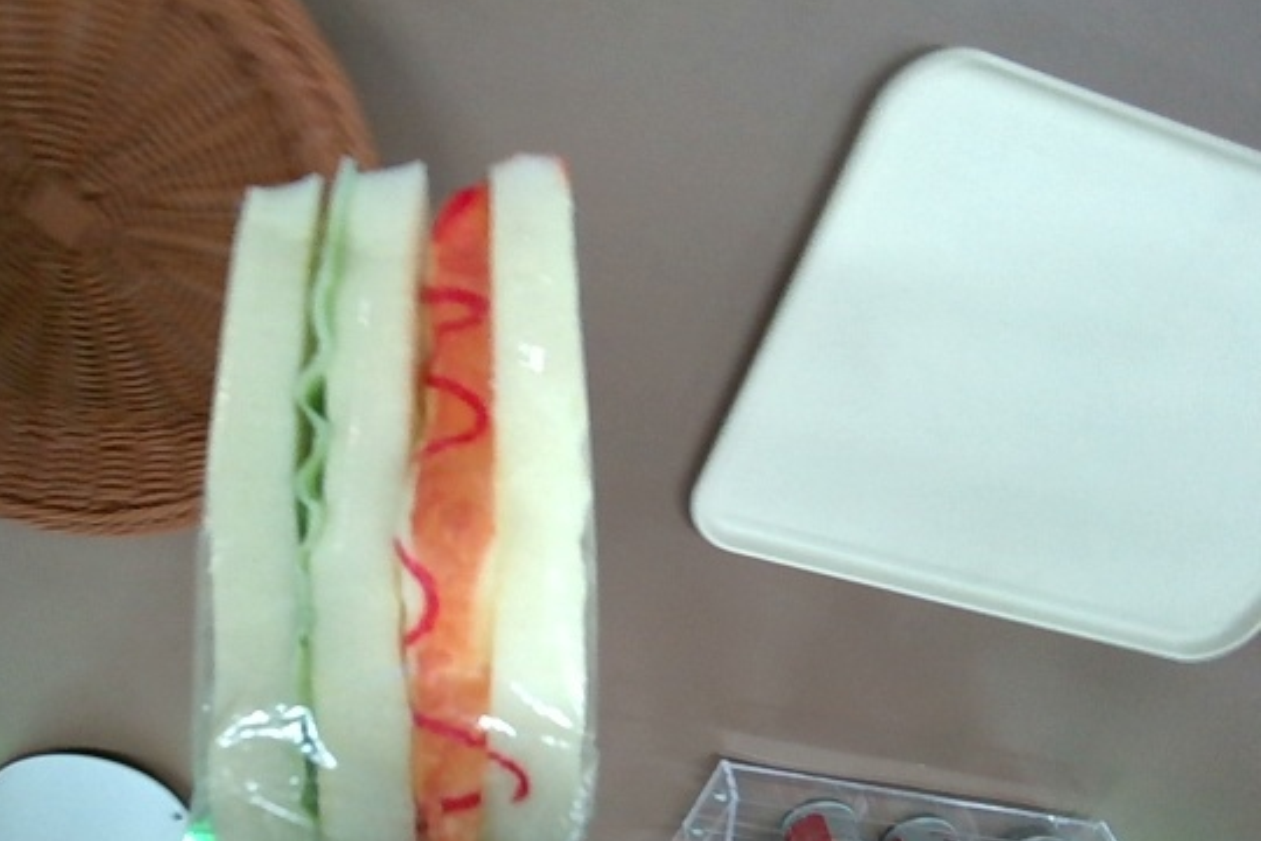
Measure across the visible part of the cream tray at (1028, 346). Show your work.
Physical span: about 28.5 cm
Edges: (963, 609), (1089, 91)
Span in pixels = sqrt((1089 - 963)^2 + (609 - 91)^2) = 533 px
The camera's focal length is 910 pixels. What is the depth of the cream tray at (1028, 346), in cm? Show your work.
Distance from the camera = focal length * physical span / span in pixels = 910 * 28.5 / 533 = 48.7 cm
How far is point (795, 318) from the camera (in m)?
0.443
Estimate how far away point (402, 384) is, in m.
0.112
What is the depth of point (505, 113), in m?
0.394
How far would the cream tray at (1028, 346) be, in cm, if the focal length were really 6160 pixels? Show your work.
Distance from the camera = focal length * physical span / span in pixels = 6160 * 28.5 / 533 = 329.4 cm
